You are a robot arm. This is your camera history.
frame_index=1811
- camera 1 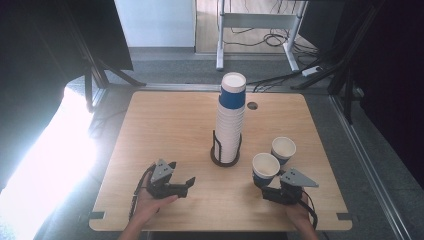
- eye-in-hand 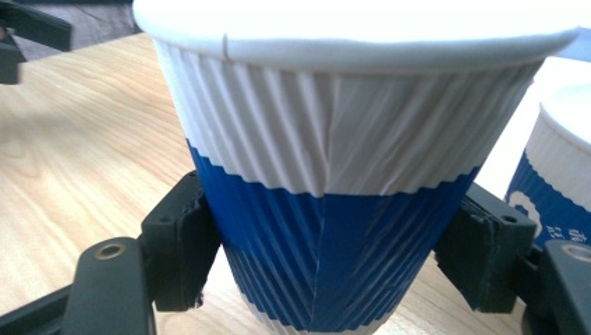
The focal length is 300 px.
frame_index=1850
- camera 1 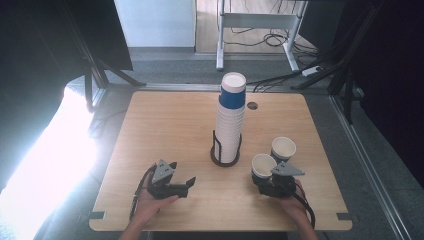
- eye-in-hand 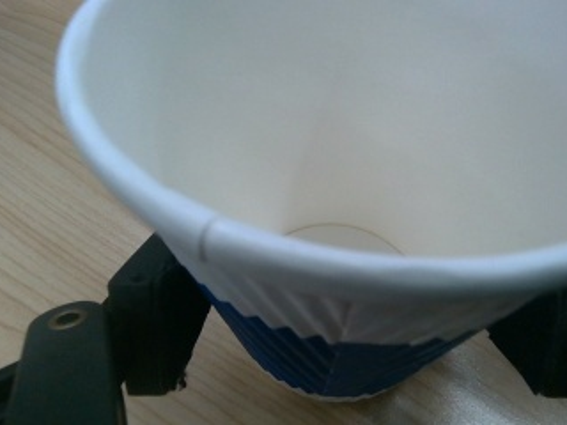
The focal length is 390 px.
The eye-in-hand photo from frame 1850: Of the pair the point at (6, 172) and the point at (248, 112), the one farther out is the point at (6, 172).
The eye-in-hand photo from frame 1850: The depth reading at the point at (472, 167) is 7.2 cm.
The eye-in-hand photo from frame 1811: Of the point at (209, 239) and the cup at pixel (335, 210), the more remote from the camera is the point at (209, 239).
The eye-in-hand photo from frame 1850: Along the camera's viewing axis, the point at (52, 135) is 17.9 cm out.
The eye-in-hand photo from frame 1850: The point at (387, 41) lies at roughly 7.2 cm from the camera.
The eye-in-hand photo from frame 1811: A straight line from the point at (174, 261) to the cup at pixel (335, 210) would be 3.9 cm long.
